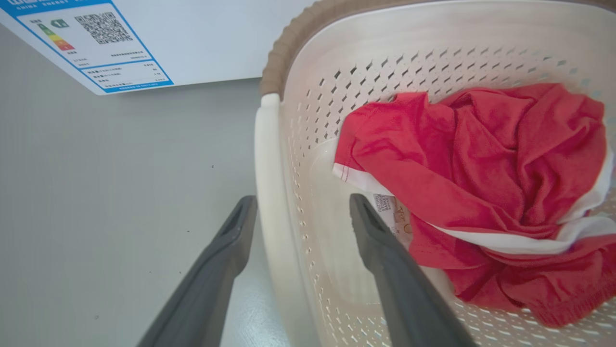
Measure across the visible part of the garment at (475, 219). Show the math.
True size: about 19.0 cm
Edges: (470, 89), (479, 304)
Size in pixels = sqrt((479 - 470)^2 + (304 - 89)^2) = 215 px
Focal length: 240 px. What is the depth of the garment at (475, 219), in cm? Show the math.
Depth = focal length * true size / size in pixels = 240 * 19.0 / 215 = 21.2 cm
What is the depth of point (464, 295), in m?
0.20
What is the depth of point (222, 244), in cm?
7.8
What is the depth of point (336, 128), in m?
0.24
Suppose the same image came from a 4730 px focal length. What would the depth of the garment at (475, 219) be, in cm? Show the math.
Depth = focal length * true size / size in pixels = 4730 * 19.0 / 215 = 418.0 cm
